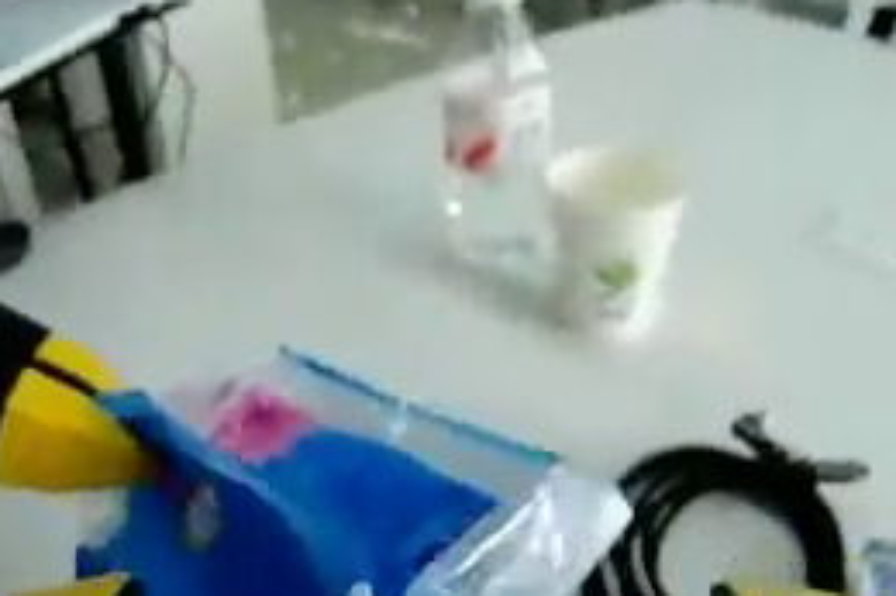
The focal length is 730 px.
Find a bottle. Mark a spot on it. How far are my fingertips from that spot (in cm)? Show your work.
Where the fingertips would meet: at (481, 571), depth ≈ 12.8 cm
Bottle: at (494, 70), depth ≈ 37.1 cm
Ahead = object depth − fingertip depth = 37.1 − 12.8 = 24.3 cm
Right of the fingertips ≈ 2.7 cm
Down from the fingertips ≈ -16.1 cm
Straight-line distance = √(ahead² + right² + down²) = √(24.3² + 2.7² + (-16.1)²) = 29.3 cm
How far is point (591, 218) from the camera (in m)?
0.332
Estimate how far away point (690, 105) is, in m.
0.642
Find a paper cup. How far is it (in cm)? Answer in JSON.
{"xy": [618, 232], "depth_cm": 33.0}
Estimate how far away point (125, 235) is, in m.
0.506
